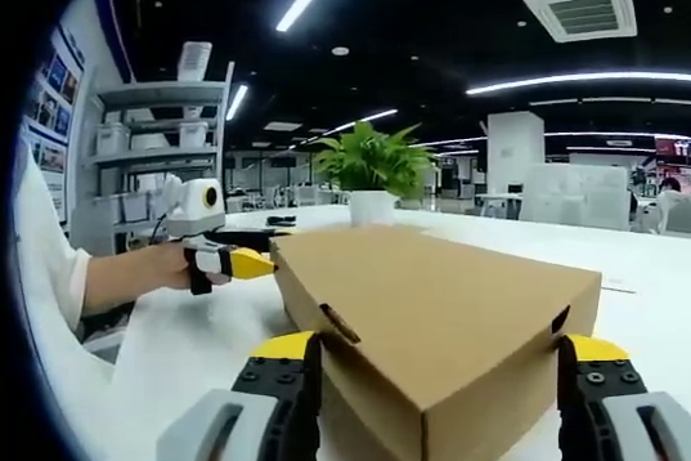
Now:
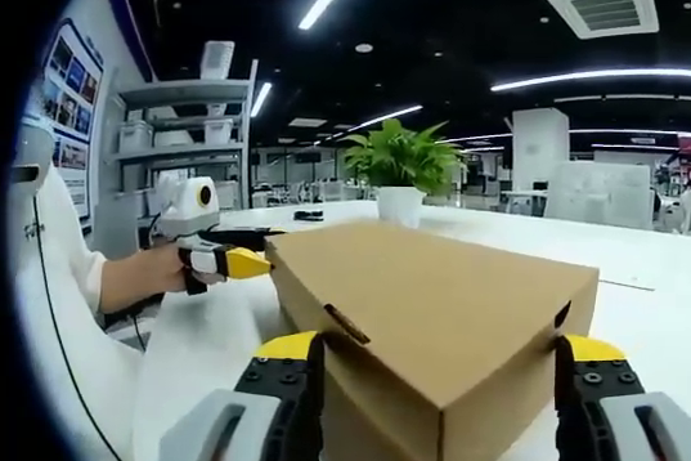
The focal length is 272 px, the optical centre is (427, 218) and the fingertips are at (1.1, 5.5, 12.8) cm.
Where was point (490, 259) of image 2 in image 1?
[485, 261]
